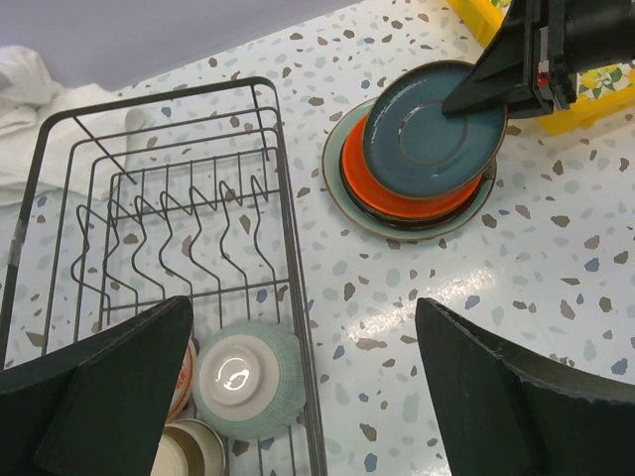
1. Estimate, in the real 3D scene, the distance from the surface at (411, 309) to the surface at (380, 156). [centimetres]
~16.3 centimetres
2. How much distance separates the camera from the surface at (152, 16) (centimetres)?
Around 52.2 centimetres.
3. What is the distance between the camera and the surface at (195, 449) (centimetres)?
The surface at (195, 449) sits about 30.6 centimetres away.
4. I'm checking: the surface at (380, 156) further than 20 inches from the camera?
No
